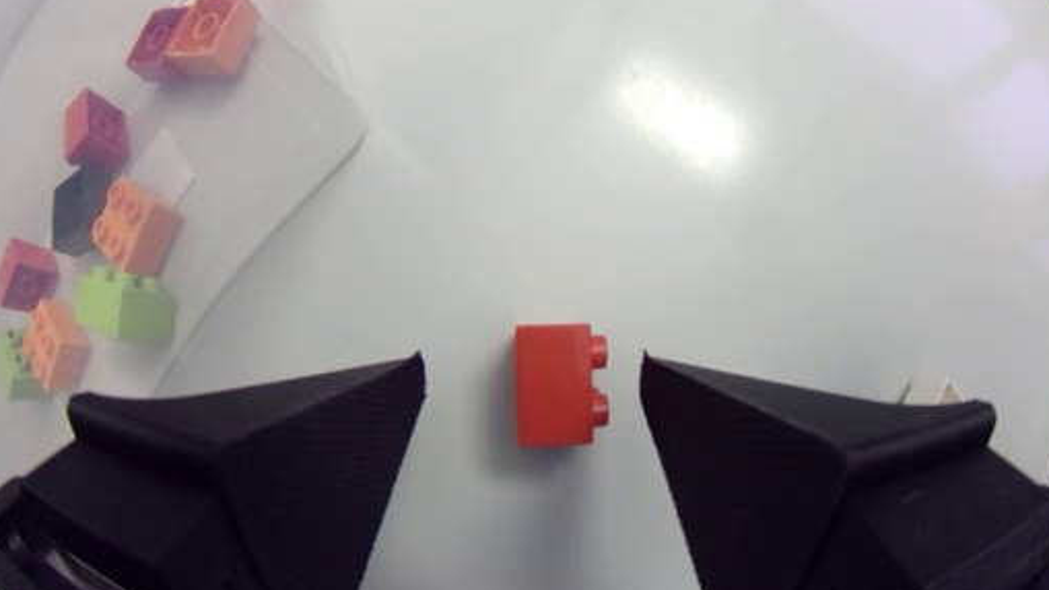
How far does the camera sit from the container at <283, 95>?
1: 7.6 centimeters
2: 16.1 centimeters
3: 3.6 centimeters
2
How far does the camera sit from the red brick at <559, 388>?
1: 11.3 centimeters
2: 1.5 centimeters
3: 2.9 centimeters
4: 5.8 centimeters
1
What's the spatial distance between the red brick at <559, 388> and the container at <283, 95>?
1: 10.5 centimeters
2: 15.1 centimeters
2
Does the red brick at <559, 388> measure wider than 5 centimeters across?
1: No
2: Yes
1
